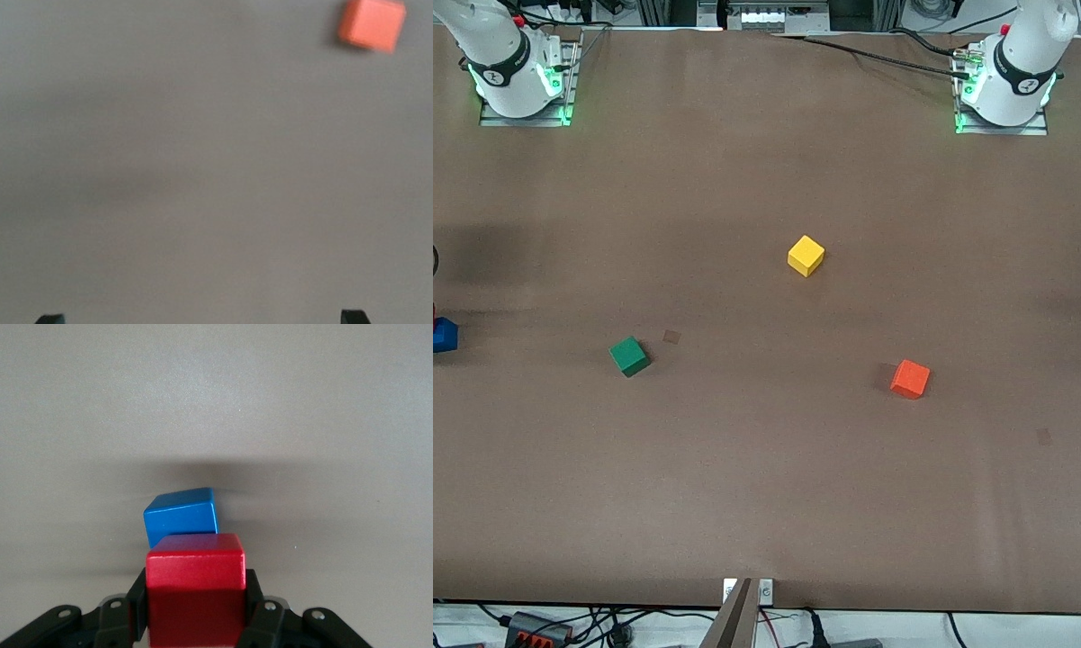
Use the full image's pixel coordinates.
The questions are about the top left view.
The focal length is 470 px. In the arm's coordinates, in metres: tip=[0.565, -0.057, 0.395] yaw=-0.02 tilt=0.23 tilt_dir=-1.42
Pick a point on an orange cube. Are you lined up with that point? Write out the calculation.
Orange cube: at (372, 22)
Spot straight below the gripper: (212, 94)
Error right in the image ≈ 0.170 m
Error up in the image ≈ 0.082 m
Image right, in the arm's axes = (cos(yaw), sin(yaw)) = (cos(-0.02), sin(-0.02)) = (1.000, -0.020)
Image up, in the arm's axes = (-sin(yaw), cos(yaw)) = (0.020, 1.000)
Move = error right * image right + error up * image up = 0.170 * (1.000, -0.020) + 0.082 * (0.020, 1.000) = (0.172, 0.079) m
New position = tip + move = (0.565, -0.057) + (0.172, 0.079) = (0.737, 0.022) m
Distance to move = sqrt(0.172^2 + 0.079^2) = 0.189 m
Lined up (within 0.02 m)? 0.189 >= 0.02, so no
